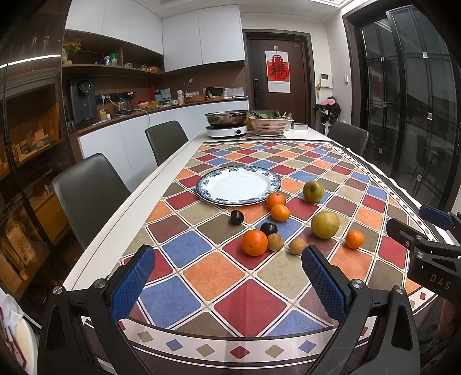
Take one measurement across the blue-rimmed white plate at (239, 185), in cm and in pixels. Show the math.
Physical size ≈ 21.6 cm
Opposite edges: (195, 186), (281, 184)
Size in the image = √((281 - 195)² + (186 - 184)²) = 86 px
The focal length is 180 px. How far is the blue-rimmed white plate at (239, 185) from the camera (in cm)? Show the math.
Distance = focal length · physical size / size in the image = 180 · 21.6 / 86 = 45.2 cm
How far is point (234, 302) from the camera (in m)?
0.20
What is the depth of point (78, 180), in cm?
58.8
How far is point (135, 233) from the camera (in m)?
0.32
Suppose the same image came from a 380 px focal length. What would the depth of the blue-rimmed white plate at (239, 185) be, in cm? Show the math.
Distance = focal length · physical size / size in the image = 380 · 21.6 / 86 = 95.4 cm
